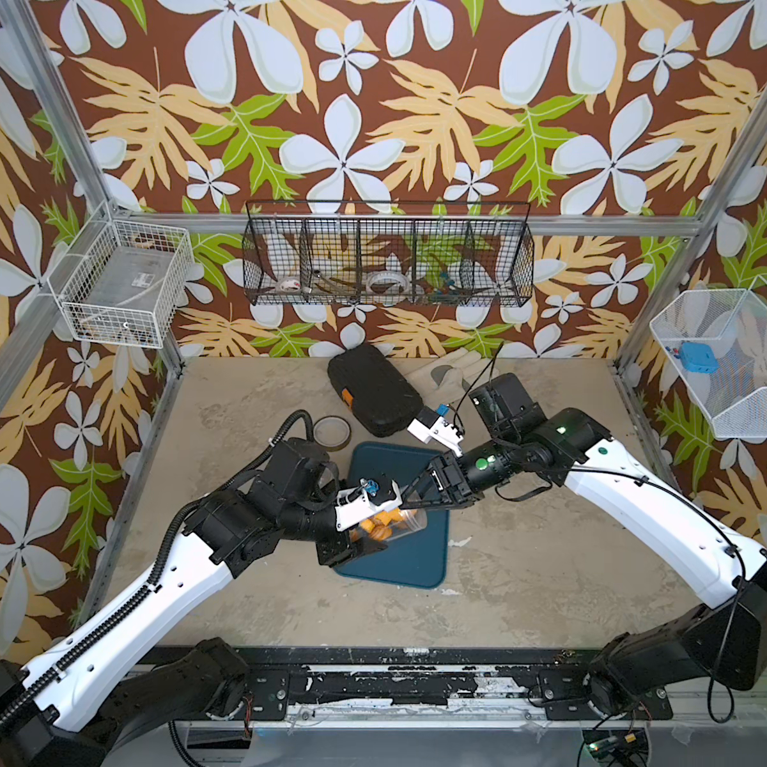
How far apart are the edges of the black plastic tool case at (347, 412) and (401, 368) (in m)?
0.174
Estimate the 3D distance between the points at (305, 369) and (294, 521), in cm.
69.9
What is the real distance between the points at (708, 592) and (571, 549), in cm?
49.7
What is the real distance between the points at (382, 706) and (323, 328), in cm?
82.9
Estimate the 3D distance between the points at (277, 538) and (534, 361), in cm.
93.3
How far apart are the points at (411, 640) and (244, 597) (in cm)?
31.2
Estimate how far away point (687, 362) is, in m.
0.871
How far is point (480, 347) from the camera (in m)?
1.246
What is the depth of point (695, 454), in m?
0.998
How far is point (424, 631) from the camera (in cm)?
82.6
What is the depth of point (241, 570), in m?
0.503
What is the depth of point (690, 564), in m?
0.449
